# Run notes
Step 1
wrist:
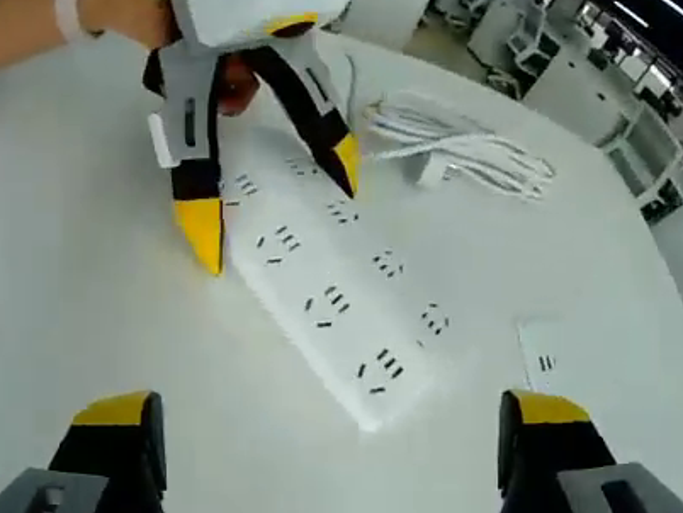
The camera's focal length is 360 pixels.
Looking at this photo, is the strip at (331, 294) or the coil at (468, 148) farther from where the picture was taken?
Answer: The coil is more distant.
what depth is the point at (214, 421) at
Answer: I'd say 163 millimetres.
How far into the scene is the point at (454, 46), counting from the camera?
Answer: Maybe 3043 millimetres.
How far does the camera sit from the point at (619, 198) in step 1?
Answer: 561 millimetres.
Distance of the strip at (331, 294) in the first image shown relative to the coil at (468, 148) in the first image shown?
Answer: About 207 millimetres apart.
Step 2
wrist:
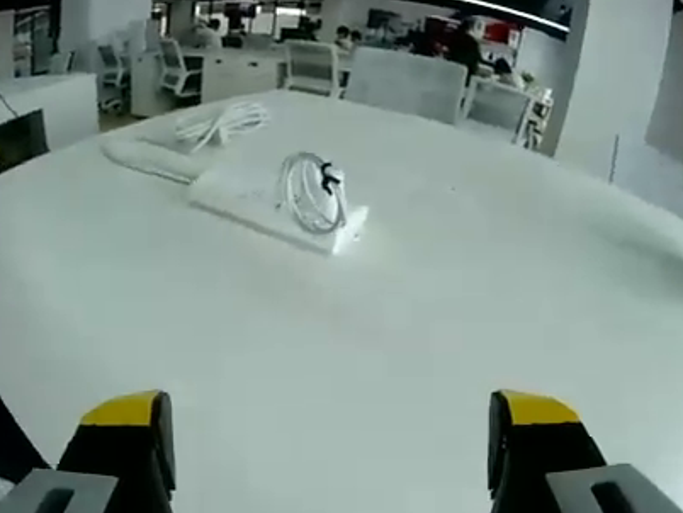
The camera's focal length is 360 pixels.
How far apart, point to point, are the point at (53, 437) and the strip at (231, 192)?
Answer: Approximately 340 millimetres.
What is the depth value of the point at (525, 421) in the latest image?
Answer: Maybe 82 millimetres.
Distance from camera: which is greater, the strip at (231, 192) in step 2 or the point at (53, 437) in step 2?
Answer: It's the strip at (231, 192) in step 2.
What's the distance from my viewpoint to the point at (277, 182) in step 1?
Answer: Roughly 220 millimetres from the viewpoint.
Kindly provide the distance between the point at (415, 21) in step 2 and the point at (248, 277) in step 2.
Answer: ~5421 millimetres
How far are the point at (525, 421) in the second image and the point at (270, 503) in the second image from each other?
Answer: 146 millimetres
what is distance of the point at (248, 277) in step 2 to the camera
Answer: The camera is 316 millimetres from the point at (248, 277) in step 2.
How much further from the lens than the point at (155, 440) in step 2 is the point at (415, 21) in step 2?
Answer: Something like 4268 millimetres.
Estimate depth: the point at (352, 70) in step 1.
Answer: Around 405 millimetres.
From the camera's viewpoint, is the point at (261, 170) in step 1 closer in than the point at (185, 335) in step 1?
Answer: No
